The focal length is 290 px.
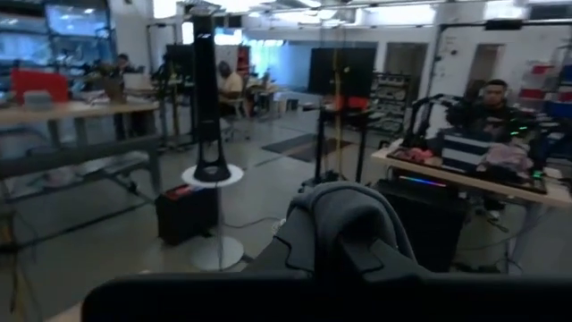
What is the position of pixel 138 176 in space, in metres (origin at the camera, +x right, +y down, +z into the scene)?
(-1.640, 0.156, 3.130)

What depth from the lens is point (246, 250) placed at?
7.184 ft

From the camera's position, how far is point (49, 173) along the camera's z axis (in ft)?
6.68

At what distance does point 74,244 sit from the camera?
6.922 ft

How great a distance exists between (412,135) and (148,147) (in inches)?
85.74

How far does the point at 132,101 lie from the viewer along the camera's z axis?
2.25m

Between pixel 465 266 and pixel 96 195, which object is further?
pixel 96 195

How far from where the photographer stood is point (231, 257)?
206.2 centimetres

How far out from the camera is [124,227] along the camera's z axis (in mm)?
2350

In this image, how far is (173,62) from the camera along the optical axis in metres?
3.59

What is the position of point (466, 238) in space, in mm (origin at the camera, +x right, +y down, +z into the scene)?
(1532, 659, 2489)

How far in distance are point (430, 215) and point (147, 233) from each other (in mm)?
2104

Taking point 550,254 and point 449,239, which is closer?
point 449,239

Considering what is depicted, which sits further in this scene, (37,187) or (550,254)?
(550,254)

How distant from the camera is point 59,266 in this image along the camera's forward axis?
189.1 cm

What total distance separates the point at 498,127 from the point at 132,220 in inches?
115.81

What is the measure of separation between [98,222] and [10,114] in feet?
3.54
